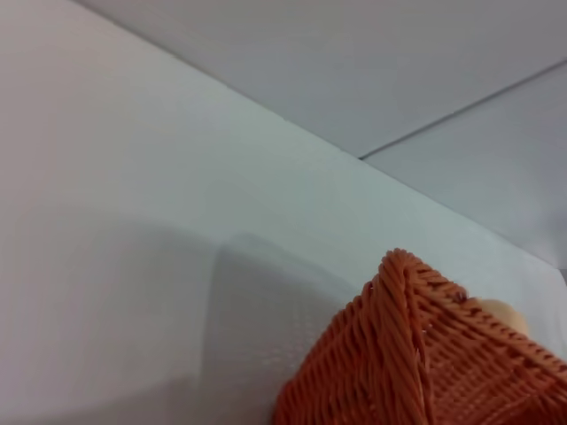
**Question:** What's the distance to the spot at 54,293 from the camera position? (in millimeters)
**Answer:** From the lens, the spot at 54,293 is about 201 millimeters away.

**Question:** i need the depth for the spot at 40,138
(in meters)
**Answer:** The spot at 40,138 lies at roughly 0.220 meters from the camera.

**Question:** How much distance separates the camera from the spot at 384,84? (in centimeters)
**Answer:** The z-distance from the camera to the spot at 384,84 is 35.5 centimeters.

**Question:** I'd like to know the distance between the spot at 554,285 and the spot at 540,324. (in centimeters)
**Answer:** As the crow flies, the spot at 554,285 to the spot at 540,324 is 14.3 centimeters.

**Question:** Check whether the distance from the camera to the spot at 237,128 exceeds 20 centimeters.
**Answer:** Yes.

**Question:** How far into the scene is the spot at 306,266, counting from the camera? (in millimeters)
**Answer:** The spot at 306,266 lies at roughly 332 millimeters from the camera.

